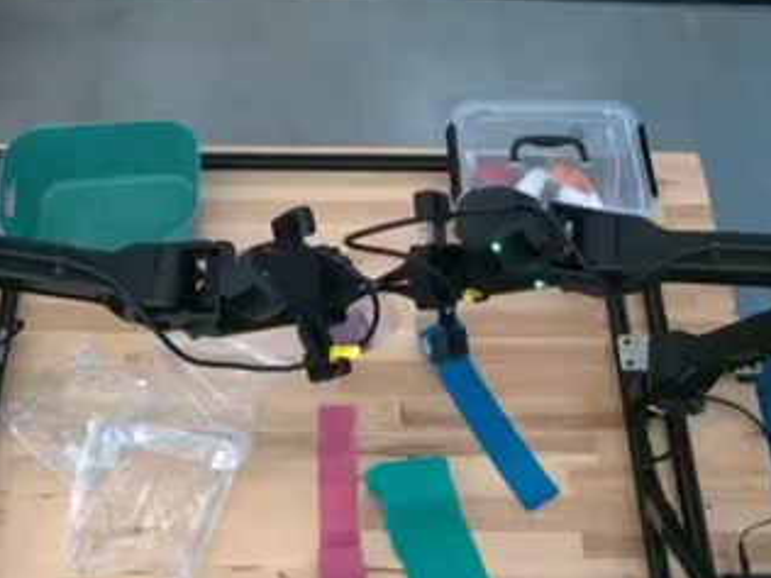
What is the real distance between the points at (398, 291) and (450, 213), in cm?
10.1
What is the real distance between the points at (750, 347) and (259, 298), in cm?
53.1
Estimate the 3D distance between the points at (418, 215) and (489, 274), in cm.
9.9
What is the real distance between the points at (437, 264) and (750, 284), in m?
0.279
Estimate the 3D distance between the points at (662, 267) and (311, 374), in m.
0.351
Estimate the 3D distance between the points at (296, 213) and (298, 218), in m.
0.006
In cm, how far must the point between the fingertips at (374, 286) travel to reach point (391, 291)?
3.1
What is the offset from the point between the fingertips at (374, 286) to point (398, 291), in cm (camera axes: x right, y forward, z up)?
2.4, -3.2, -0.5
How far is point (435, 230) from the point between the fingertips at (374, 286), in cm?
9.9
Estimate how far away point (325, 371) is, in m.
0.787
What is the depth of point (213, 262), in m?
0.712
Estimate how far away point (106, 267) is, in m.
0.696
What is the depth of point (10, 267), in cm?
67.0
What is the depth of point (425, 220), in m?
0.813
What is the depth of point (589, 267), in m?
0.709
